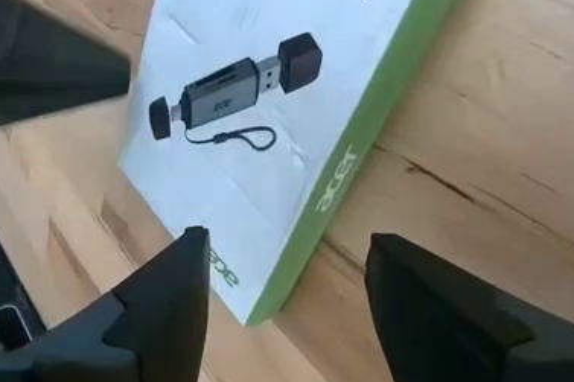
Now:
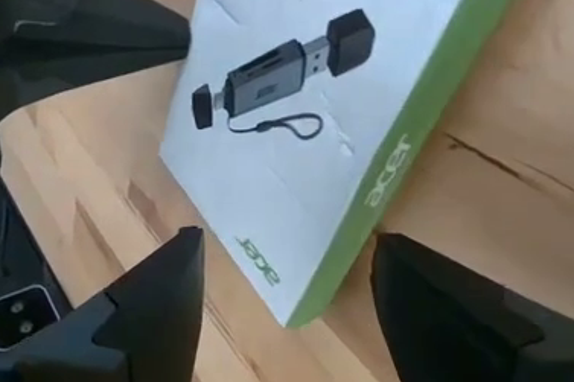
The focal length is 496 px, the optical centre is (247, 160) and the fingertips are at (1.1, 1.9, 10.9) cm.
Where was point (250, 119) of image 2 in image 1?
[206, 131]
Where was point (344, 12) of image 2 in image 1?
[294, 35]
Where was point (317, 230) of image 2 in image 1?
[273, 234]
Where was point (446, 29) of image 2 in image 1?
[386, 54]
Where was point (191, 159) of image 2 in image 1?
[151, 168]
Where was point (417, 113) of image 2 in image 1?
[362, 126]
